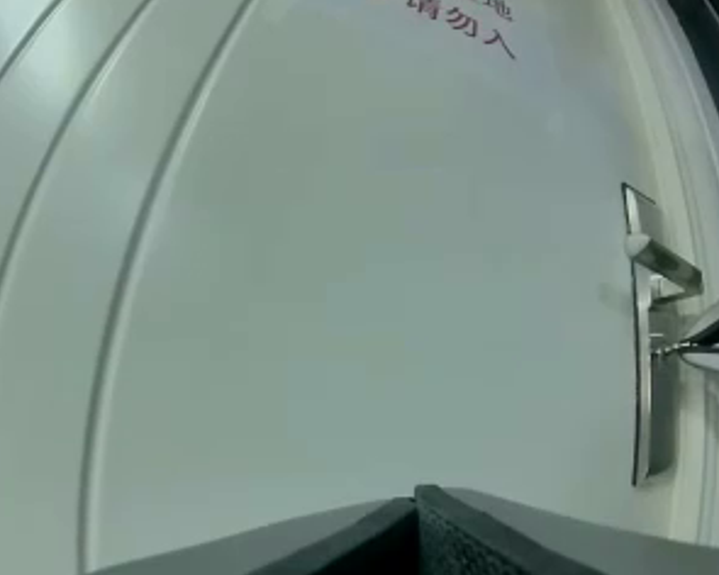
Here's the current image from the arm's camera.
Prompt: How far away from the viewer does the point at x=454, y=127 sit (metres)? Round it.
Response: Around 0.30 m

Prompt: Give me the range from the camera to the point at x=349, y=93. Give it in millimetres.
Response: Around 274 mm

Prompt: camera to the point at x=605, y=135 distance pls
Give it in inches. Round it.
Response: Around 15 in

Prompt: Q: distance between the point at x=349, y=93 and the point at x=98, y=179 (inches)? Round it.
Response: Around 7 in

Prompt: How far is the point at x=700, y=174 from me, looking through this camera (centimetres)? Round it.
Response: Around 37 cm

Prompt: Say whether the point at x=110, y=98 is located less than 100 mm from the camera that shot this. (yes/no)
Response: No

